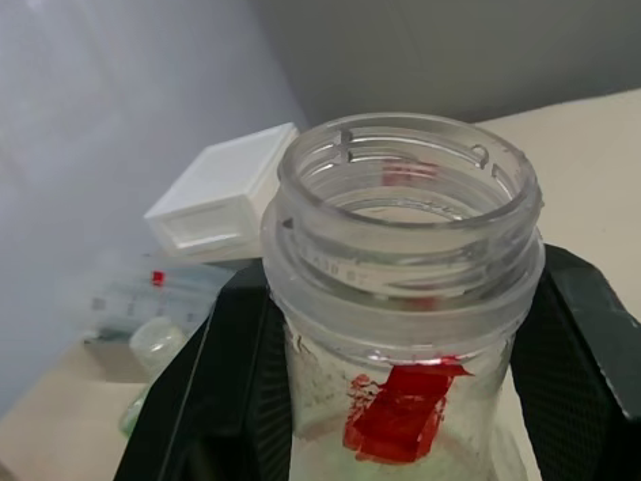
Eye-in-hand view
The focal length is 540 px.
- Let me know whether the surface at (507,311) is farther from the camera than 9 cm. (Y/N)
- N
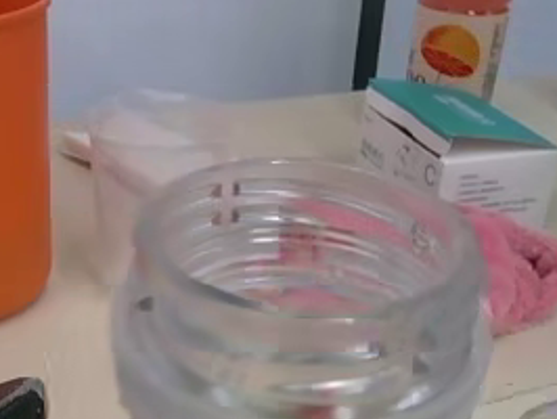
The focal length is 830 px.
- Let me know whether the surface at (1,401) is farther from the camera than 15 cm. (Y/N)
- N
